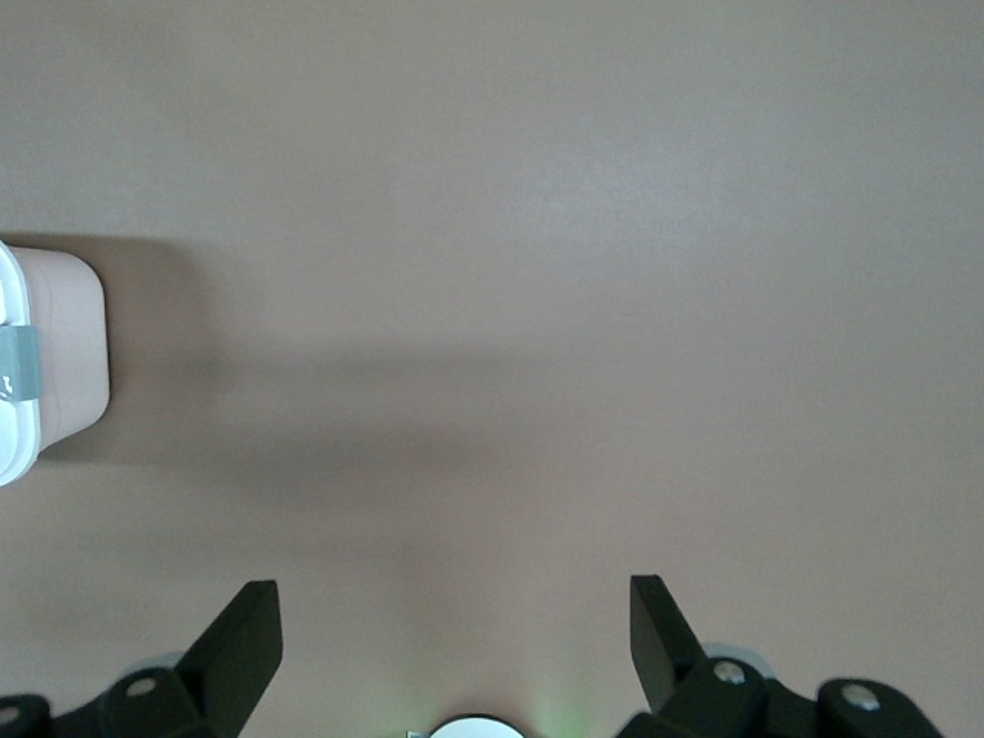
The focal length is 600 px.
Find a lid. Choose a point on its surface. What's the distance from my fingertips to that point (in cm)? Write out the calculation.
Where the fingertips would meet: pixel (456, 588), depth ≈ 16.4 cm
Lid: pixel (19, 337), depth ≈ 50.6 cm
Forward = object depth - fingertip depth = 50.6 - 16.4 = 34.2 cm
Right of the fingertips ≈ -39.9 cm
Down from the fingertips ≈ -8.9 cm
Total distance = sqrt(forward^2 + right^2 + down^2) = sqrt(34.2^2 + (-39.9)^2 + (-8.9)^2) = 53.3 cm
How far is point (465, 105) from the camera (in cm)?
59.5
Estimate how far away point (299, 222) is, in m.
0.627
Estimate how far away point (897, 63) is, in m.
0.565
